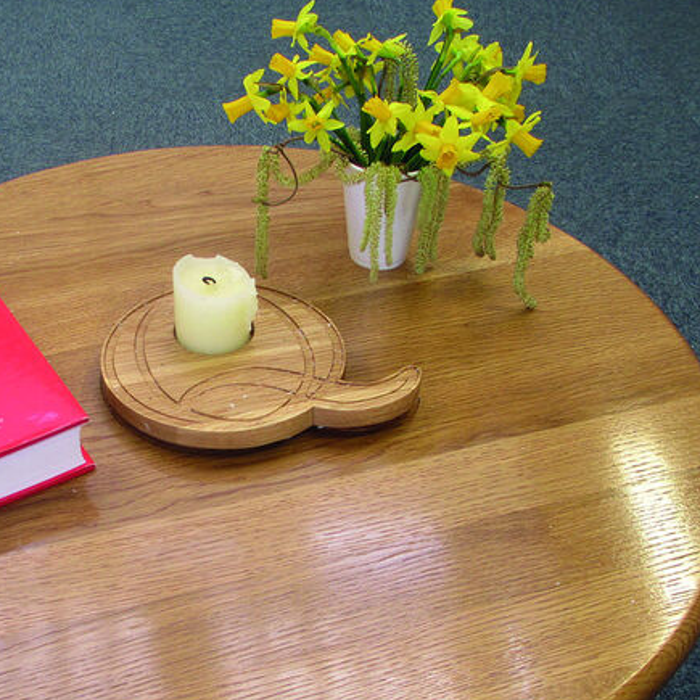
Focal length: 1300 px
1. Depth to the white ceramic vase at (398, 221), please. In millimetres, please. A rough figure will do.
about 904 mm
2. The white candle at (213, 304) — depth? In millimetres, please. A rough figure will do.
about 809 mm
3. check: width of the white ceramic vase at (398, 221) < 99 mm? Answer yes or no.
yes
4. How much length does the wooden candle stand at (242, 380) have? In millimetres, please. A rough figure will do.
about 200 mm
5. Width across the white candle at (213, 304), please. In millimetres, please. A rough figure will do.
about 51 mm
